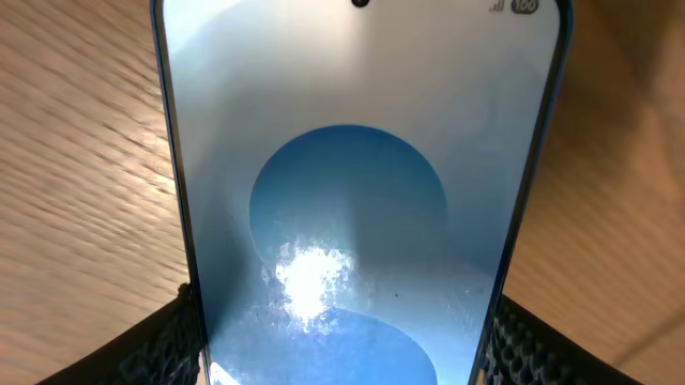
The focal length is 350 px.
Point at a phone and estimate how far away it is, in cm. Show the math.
Position in the image: (360, 107)
Edges: (178, 192), (528, 192)
Apparent size = 528 − 178 = 350 px
Real size ≈ 7.9 cm
Depth = focal length × real size ÷ apparent size = 350 × 7.9 ÷ 350 = 7.9 cm
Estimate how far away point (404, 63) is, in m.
0.07
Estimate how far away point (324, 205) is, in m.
0.08
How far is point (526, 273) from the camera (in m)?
0.12
